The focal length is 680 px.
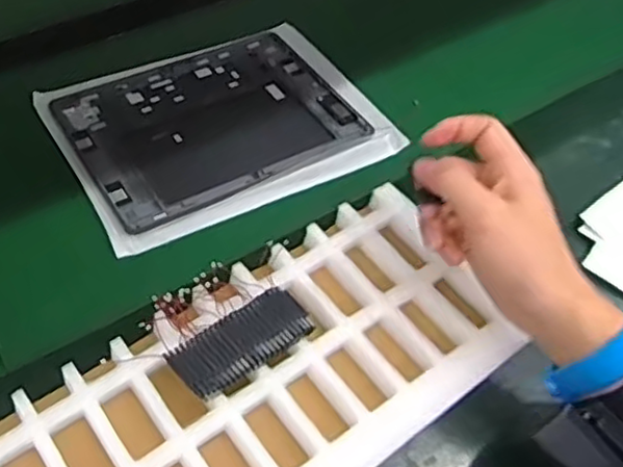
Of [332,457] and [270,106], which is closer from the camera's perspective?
[332,457]

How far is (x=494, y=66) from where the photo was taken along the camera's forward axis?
3.302ft

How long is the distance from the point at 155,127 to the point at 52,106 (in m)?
0.098

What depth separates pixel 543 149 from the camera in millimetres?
689

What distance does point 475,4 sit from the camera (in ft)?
3.273

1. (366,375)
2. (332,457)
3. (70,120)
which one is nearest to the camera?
(332,457)

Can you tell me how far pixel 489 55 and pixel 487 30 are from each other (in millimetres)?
34

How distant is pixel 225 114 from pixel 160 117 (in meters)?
0.061

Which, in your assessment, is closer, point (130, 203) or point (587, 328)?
point (587, 328)

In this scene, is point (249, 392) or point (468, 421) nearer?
point (249, 392)

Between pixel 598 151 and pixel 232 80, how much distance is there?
337mm

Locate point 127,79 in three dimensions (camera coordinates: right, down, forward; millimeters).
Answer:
(-175, -147, 625)

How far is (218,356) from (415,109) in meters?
0.673

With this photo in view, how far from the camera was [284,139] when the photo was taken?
2.034 feet

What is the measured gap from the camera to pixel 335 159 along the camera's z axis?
0.610 meters

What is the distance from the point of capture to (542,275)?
1.439 ft

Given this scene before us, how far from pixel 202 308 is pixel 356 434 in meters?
0.121

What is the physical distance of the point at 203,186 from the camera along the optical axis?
57.0 cm

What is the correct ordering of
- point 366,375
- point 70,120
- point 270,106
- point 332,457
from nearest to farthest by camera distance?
point 332,457 < point 366,375 < point 70,120 < point 270,106

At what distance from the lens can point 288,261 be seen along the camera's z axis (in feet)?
1.654

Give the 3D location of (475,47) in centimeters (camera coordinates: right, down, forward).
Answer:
(21.9, -26.1, 100.6)

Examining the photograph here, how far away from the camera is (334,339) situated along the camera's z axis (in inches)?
18.80

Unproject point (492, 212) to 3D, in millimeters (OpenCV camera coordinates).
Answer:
(102, -14, 441)
